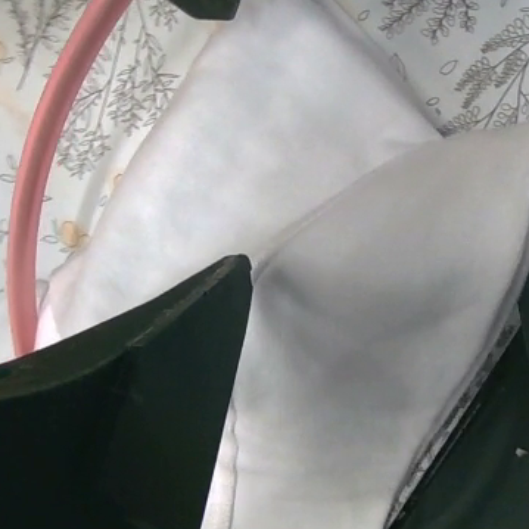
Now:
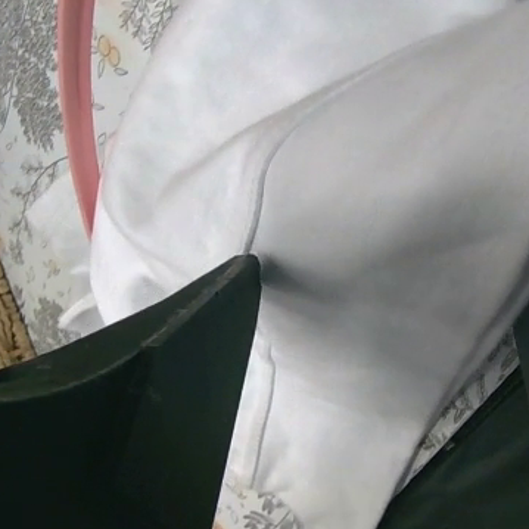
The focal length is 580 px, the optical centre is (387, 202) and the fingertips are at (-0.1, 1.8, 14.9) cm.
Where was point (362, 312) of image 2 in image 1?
[342, 393]
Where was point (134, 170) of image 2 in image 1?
[104, 300]
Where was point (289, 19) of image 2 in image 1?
[246, 156]
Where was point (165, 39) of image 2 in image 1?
[128, 177]
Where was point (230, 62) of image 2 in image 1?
[194, 196]
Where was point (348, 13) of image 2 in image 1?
[297, 148]
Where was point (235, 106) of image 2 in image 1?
[200, 234]
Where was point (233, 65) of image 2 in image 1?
[197, 198]
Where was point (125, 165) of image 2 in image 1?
[95, 296]
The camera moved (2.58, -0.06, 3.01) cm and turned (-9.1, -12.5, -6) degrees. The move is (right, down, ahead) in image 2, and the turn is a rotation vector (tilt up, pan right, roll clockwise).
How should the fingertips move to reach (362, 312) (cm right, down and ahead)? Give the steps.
Match in image 1: (342, 393)
Lens distortion: small
With the camera's turn undone = (342, 393) rotated by (9.1, 12.5, 6) degrees = (454, 297)
Disparity in x = 454 − 362 = 92 px
Pixels from centre = 454 − 387 = 67 px
Depth = (focal length × move right − pixels from centre × move ahead) ÷ disparity = (580 × 2.58 − 67 × 3.01) ÷ 92 = (1496.4 − 201.67) ÷ 92 = 1294.73 ÷ 92 = 14.1 cm
Right of the camera = (x − centre x) × depth ÷ focal length = (362 − 387) × 14.1 ÷ 580 = -0.6 cm
Down from the camera = (y − centre y) × depth ÷ focal length = (312 − 202) × 14.1 ÷ 580 = 2.7 cm
Offset = (right, down, depth) − fingertips = (-0.6, 2.7, 14.1) − (-0.1, 1.8, 14.9) = (-0.5, 0.9, -0.8) cm
Between the fingers? yes
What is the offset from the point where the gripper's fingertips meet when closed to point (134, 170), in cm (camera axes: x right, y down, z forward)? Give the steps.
Match in image 1: (104, 300)
Lens distortion: small
With the camera's turn undone = (104, 300) rotated by (9.1, 12.5, 6) degrees = (246, 182)
Disparity in x = 246 − 134 = 112 px
Pixels from centre = 246 − 387 = -141 px
Depth = (focal length × move right − pixels from centre × move ahead) ÷ disparity = (580 × 2.58 − (-141) × 3.01) ÷ 112 = (1496.4 − (-424.41)) ÷ 112 = 1920.81 ÷ 112 = 17.2 cm
Right of the camera = (x − centre x) × depth ÷ focal length = (134 − 387) × 17.2 ÷ 580 = -7.5 cm
Down from the camera = (y − centre y) × depth ÷ focal length = (170 − 202) × 17.2 ÷ 580 = -0.9 cm
Offset = (right, down, depth) − fingertips = (-7.5, -0.9, 17.2) − (-0.1, 1.8, 14.9) = (-7.4, -2.7, 2.3) cm
Between the fingers? no
